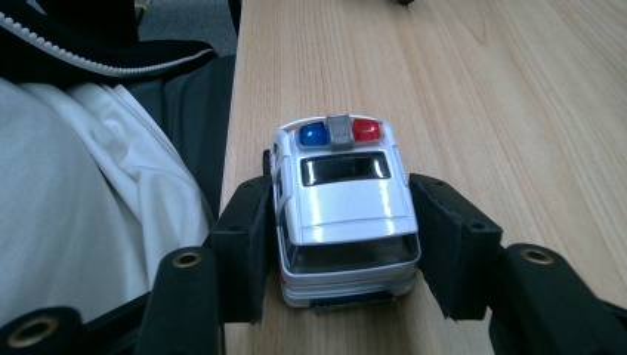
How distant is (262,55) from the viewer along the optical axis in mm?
156

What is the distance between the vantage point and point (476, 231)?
0.062m

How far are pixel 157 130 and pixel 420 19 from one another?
164 millimetres

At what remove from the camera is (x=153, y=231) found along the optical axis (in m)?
0.142

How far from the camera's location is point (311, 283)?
0.072 m

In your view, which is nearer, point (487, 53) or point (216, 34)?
point (487, 53)

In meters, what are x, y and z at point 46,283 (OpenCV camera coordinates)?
(-0.089, 0.035, 0.107)

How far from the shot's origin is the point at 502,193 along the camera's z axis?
0.379 ft

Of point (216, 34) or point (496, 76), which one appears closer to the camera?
point (496, 76)

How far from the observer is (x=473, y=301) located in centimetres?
6.8

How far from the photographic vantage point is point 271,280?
0.088 metres

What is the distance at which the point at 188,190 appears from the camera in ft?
0.521

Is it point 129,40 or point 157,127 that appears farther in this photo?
point 129,40

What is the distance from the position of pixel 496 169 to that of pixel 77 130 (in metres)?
0.195

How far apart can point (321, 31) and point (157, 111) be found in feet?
0.396

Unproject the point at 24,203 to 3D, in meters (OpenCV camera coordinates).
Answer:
(-0.101, 0.009, 0.111)

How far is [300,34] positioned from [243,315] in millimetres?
142

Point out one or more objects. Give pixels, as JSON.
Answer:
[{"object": "small die-cast toy police car", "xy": [342, 215]}]
